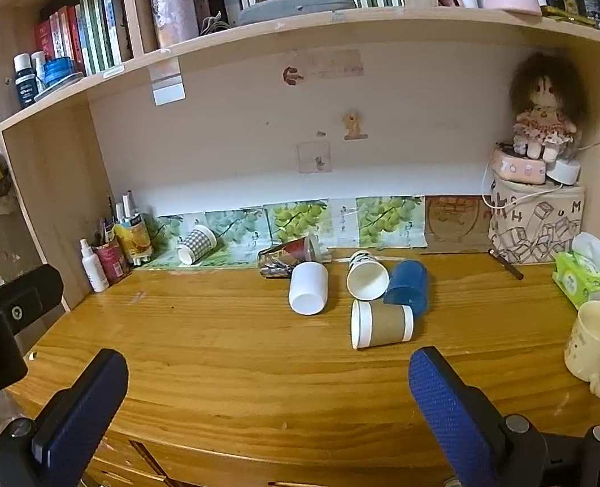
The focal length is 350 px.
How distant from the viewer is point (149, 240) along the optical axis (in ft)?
2.82

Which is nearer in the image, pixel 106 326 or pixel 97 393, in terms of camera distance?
pixel 97 393

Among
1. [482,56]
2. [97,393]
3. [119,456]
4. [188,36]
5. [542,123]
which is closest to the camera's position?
[97,393]

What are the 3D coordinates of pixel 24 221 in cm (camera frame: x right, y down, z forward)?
(-63.5, -5.6, 62.2)

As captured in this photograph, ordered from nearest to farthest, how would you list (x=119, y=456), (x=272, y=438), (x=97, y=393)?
(x=97, y=393) → (x=272, y=438) → (x=119, y=456)

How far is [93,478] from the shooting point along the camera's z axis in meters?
0.62

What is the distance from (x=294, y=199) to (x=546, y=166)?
1.859 ft

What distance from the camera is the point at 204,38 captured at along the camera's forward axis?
1.258ft

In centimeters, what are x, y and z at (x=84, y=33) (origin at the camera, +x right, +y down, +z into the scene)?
(-43.4, -44.5, 52.5)

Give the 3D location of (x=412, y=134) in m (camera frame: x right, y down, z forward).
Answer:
(0.241, -0.230, 0.689)

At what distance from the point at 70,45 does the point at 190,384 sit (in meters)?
0.71

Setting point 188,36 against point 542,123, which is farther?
point 542,123

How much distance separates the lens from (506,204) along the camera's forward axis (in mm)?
578

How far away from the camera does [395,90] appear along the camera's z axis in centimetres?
65.3

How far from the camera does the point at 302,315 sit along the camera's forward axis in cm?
59.2

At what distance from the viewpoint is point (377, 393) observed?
1.383 ft

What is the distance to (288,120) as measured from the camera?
28.27 inches

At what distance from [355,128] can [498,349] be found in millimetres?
507

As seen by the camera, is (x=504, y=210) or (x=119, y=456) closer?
(x=119, y=456)

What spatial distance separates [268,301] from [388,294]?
0.23 metres

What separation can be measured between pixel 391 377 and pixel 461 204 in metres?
0.47

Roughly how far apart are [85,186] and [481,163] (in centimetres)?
94.7

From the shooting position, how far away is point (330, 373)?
0.47m
